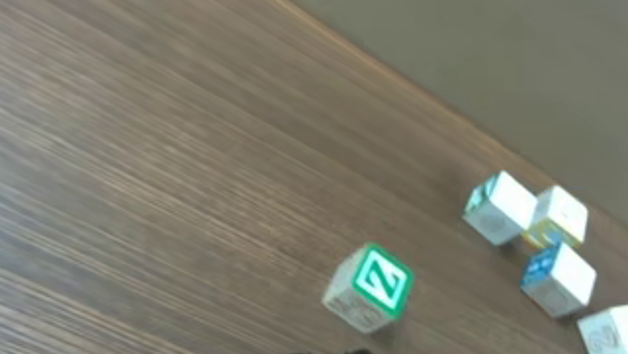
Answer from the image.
**If the cream cube at (617, 335) should be pushed toward the pale cube at (368, 288), do the fingers go on its right or left side in the camera image?**
right

**Rotate the picture 270 degrees clockwise. Does the pale cube at (368, 288) end up above or below the cream cube at (617, 335)?**
below

